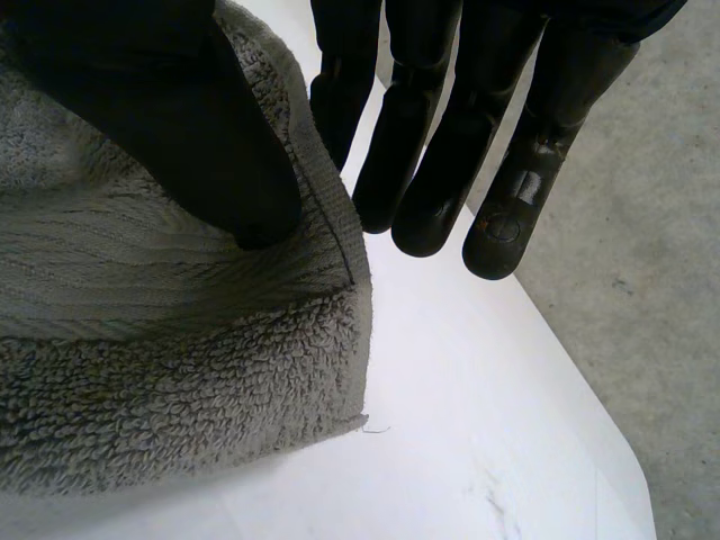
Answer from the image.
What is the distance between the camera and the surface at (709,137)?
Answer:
Depth: 19.6 inches.
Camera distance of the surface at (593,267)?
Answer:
That's 22.9 inches.
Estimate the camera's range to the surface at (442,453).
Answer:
10.7 inches, roughly.
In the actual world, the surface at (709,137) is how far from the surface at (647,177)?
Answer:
About 2.7 inches, straight-line.
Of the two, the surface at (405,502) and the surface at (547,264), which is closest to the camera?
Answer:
It's the surface at (405,502).
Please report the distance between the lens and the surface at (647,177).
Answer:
20.9 inches.
